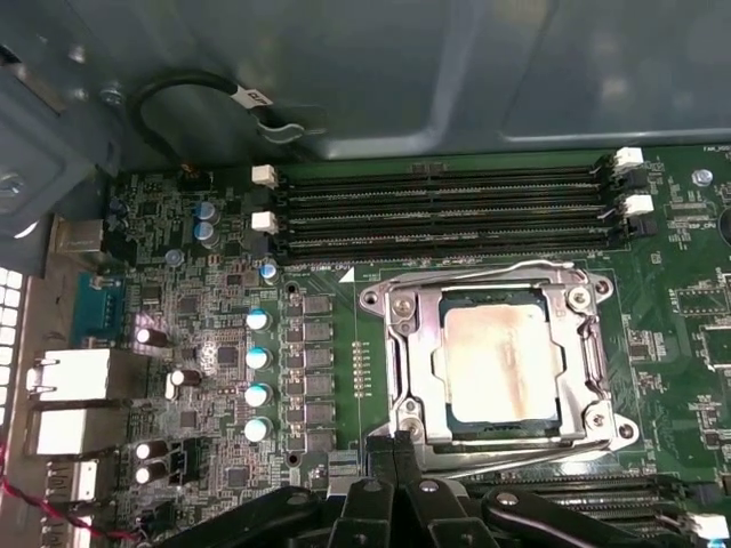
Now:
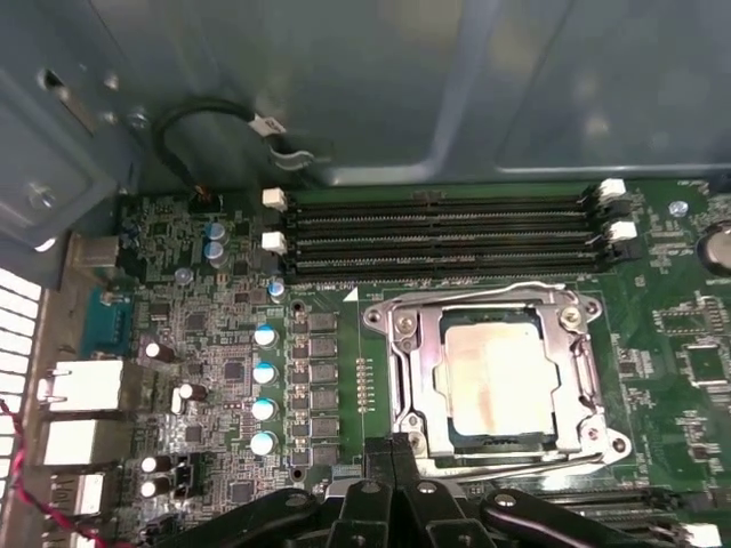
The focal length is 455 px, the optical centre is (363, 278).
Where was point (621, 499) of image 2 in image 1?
[626, 487]
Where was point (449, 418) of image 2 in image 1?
[447, 404]
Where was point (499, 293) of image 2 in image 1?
[503, 273]
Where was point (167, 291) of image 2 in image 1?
[158, 274]
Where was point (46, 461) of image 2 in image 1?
[38, 450]
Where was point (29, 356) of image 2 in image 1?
[12, 346]
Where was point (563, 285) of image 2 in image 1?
[572, 264]
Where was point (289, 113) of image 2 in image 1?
[276, 83]
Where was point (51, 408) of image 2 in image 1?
[41, 397]
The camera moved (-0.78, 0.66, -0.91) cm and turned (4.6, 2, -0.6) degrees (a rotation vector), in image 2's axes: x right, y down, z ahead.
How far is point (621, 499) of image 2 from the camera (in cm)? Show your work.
Match in image 1: (626, 487)
Lens distortion: small
Without the rotation = (626, 487) rotated by (-4.6, -2, 0.6) degrees = (613, 531)
Disparity in y = 531 - 499 = 32 px
Pixels from centre = 531 - 278 = 253 px
Depth = (focal length × move down - pixels from centre × move ahead) / disparity = (455 × 0.66 - 253 × (-0.91)) / 32 = (300.3 - (-230.23)) / 32 = 530.53 / 32 = 16.6 cm
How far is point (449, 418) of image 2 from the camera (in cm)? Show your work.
Match in image 1: (447, 404)
Lens distortion: small
Without the rotation = (447, 404) rotated by (-4.6, -2, 0.6) degrees = (431, 444)
Disparity in y = 444 - 418 = 26 px
Pixels from centre = 444 - 278 = 166 px
Depth = (focal length × move down - pixels from centre × move ahead) / disparity = (455 × 0.66 - 166 × (-0.91)) / 26 = (300.3 - (-151.06)) / 26 = 451.36 / 26 = 17.4 cm
